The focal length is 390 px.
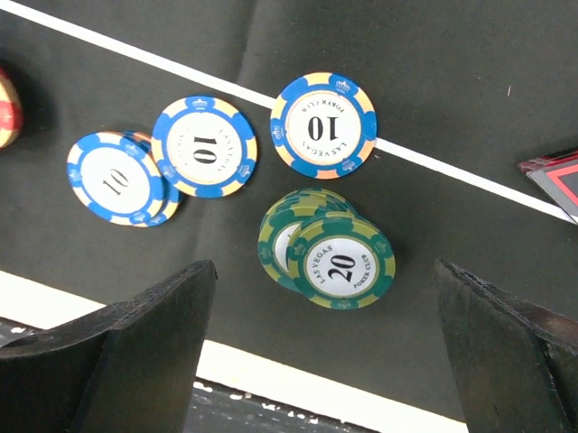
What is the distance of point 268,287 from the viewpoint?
0.189m

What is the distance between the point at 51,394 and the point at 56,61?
0.446 ft

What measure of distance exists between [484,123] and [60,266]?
20.6 cm

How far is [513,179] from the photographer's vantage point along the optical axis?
0.471ft

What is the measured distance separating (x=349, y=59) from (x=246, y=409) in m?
0.197

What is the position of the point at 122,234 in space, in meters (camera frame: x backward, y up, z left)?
(-0.189, -0.008, 0.077)

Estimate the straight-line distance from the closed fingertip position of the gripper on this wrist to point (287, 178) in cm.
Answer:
4.7

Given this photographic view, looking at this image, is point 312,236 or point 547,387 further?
point 312,236

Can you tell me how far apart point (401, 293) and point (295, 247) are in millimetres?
65

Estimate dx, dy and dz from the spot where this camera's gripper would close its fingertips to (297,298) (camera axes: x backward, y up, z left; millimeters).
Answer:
(-42, -11, 8)

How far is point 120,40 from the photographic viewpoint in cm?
14.8

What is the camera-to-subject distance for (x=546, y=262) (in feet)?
0.513

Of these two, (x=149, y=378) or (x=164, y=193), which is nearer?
(x=149, y=378)

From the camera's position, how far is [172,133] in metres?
0.153

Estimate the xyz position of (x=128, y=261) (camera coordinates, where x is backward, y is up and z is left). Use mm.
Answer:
(-196, -22, 77)

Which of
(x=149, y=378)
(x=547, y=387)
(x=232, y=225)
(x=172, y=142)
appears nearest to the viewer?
(x=547, y=387)

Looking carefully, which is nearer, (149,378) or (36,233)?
(149,378)

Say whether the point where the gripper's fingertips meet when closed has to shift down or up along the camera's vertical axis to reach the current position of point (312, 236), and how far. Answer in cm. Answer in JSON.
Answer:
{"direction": "up", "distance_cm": 2.1}

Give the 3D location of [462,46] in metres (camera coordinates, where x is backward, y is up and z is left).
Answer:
(-0.127, 0.057, -0.058)

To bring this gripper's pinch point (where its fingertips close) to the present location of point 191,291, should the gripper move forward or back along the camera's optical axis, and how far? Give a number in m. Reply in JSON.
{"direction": "back", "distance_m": 0.023}

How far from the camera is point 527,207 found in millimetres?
147

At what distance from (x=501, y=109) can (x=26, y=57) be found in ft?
0.583

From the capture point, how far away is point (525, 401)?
0.252 ft

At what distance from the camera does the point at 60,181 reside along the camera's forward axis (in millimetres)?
182

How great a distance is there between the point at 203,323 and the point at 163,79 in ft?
0.298

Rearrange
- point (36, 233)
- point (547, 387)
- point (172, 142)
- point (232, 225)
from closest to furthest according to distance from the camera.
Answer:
point (547, 387)
point (172, 142)
point (232, 225)
point (36, 233)

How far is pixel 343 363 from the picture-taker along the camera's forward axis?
0.204m
